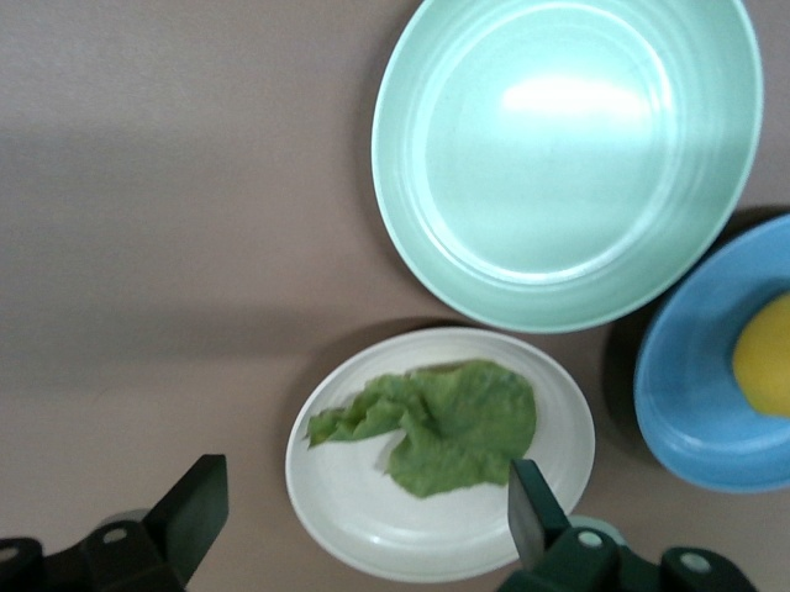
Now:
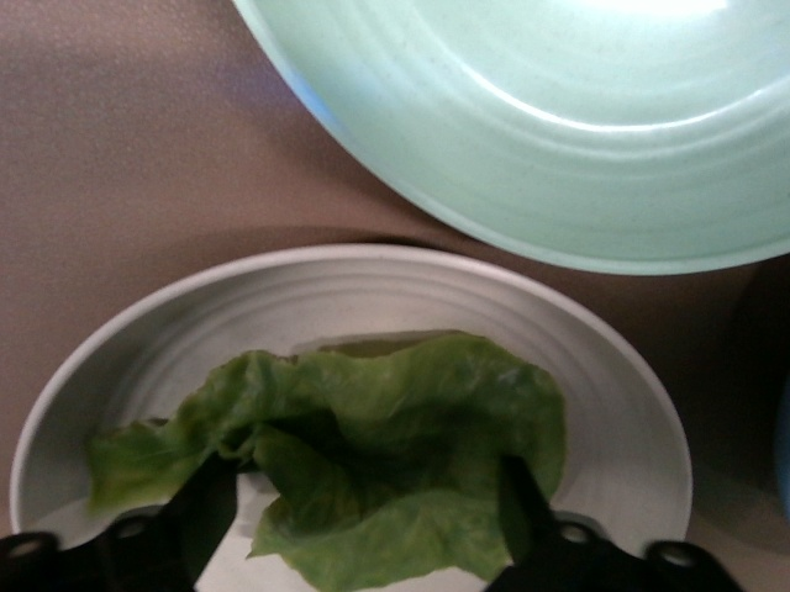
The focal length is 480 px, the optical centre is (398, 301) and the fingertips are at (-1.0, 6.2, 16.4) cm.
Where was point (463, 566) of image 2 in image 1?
[490, 480]
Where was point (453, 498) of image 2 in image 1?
[483, 443]
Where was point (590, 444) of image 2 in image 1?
[546, 410]
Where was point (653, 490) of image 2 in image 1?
[578, 432]
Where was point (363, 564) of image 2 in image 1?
[438, 479]
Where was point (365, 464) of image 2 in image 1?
[441, 425]
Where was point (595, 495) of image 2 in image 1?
[552, 437]
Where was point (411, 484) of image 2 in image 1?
[462, 435]
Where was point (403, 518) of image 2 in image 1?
[458, 454]
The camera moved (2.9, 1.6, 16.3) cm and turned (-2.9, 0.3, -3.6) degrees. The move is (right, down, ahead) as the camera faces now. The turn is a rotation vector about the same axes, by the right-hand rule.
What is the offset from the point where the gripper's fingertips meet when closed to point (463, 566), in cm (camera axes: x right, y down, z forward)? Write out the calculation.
Same point in image 1: (490, 480)
Lens distortion: small
Corrected for the turn = (490, 480) rotated by (2.9, -0.3, 3.6) degrees = (475, 458)
Disparity in y = 458 - 566 = -108 px
Pixels from centre = 458 - 301 = 157 px
Depth = (focal length * move down - pixels from centre * move ahead) / disparity = (480 * 1.6 - 157 * 16.3) / (-108) = (768 - 2559.1) / (-108) = -1791.1 / (-108) = 16.6 cm
Right of the camera = (x - centre x) * depth / focal length = (463 - 398) * 16.6 / 480 = 2.2 cm
Down from the camera = (y - centre y) * depth / focal length = (566 - 301) * 16.6 / 480 = 9.2 cm
From the fingertips = (right, down, depth) - fingertips = (2.2, 9.2, 16.6) - (-1.0, 6.2, 16.4) = (3.2, 3.0, 0.2) cm
Is that point where the fingertips would close? no
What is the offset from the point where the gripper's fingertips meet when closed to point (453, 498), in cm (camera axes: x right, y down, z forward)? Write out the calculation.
Same point in image 1: (483, 443)
Lens distortion: small
Corrected for the turn = (483, 443) rotated by (2.9, -0.3, 3.6) degrees = (471, 422)
Disparity in y = 422 - 498 = -76 px
Pixels from centre = 422 - 301 = 121 px
Depth = (focal length * move down - pixels from centre * move ahead) / disparity = (480 * 1.6 - 121 * 16.3) / (-76) = (768 - 1972.3) / (-76) = -1204.3 / (-76) = 15.8 cm
Right of the camera = (x - centre x) * depth / focal length = (453 - 398) * 15.8 / 480 = 1.8 cm
Down from the camera = (y - centre y) * depth / focal length = (498 - 301) * 15.8 / 480 = 6.5 cm
From the fingertips = (right, down, depth) - fingertips = (1.8, 6.5, 15.8) - (-1.0, 6.2, 16.4) = (2.8, 0.3, -0.6) cm
Is that point where the fingertips would close? maybe
